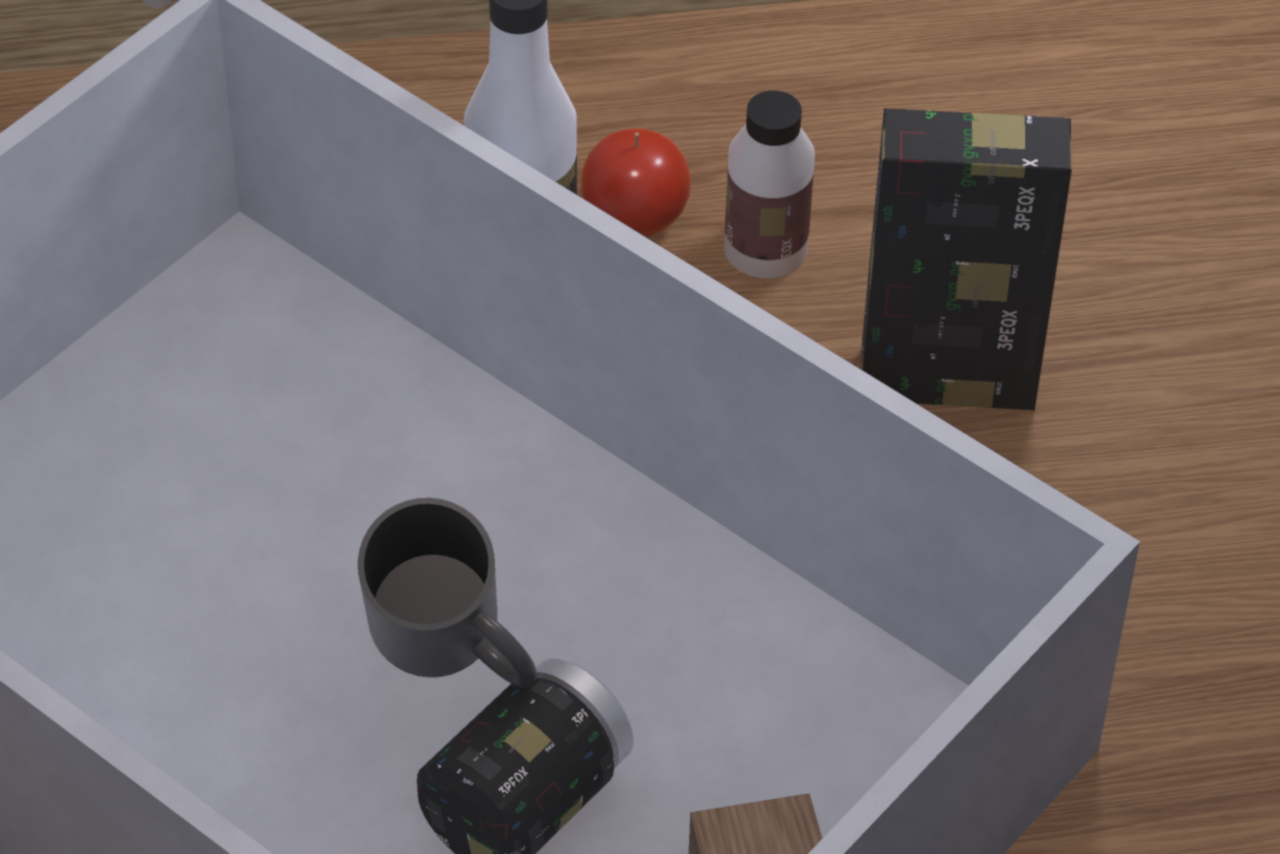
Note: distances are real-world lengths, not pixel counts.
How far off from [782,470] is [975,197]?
0.171 meters

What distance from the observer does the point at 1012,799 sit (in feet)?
5.594

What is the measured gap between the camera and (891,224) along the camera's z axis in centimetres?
182.3

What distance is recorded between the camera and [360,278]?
1.967m

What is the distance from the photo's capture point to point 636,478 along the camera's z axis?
189.0 cm

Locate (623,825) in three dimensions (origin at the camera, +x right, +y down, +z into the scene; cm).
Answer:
(-0.8, 19.7, 174.7)

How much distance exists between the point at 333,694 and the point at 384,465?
0.152m

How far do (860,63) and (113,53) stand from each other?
47.8 centimetres

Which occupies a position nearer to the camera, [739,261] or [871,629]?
[871,629]

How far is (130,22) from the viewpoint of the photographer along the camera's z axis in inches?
132.53

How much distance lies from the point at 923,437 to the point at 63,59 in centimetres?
180.5

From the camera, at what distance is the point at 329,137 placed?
1897mm

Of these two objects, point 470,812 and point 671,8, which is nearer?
point 470,812

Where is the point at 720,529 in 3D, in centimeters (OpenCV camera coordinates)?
(4.3, 5.4, 186.9)

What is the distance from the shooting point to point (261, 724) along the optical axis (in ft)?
5.849

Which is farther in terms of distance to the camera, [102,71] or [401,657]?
[102,71]

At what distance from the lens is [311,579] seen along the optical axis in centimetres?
184.3
